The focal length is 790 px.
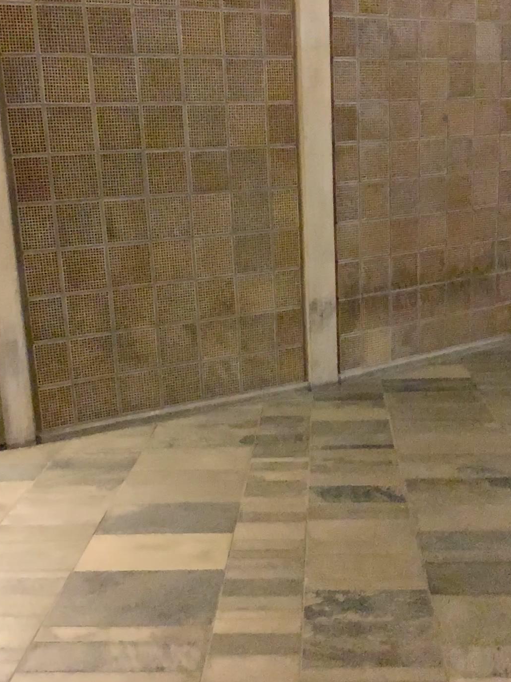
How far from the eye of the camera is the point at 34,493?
382 cm

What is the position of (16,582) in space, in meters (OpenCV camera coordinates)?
(-0.91, 0.91, 3.08)

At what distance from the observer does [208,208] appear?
461 cm

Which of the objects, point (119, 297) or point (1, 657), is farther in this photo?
point (119, 297)

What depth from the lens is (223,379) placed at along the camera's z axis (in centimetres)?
493

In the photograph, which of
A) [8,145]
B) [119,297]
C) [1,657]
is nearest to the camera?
[1,657]

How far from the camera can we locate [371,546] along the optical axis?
3198mm

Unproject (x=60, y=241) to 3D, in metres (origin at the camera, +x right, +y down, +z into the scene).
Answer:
(-1.06, -0.54, 4.32)

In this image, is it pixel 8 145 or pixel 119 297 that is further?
pixel 119 297

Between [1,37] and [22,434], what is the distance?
2102mm

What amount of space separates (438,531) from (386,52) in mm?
3062

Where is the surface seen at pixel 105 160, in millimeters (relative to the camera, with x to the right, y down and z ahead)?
(-827, -992, 4308)

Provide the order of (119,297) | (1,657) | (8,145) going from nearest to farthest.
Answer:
1. (1,657)
2. (8,145)
3. (119,297)

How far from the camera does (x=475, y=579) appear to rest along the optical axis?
291cm

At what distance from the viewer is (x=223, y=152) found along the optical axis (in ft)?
15.0

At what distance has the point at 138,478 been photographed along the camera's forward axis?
3943 millimetres

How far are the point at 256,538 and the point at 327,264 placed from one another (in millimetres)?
2132

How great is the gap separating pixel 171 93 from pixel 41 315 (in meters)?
1.43

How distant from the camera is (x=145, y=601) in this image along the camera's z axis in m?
2.92

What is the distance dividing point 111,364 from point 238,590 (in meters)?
1.98

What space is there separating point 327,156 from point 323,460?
1.92 m

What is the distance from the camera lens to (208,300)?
4750 mm
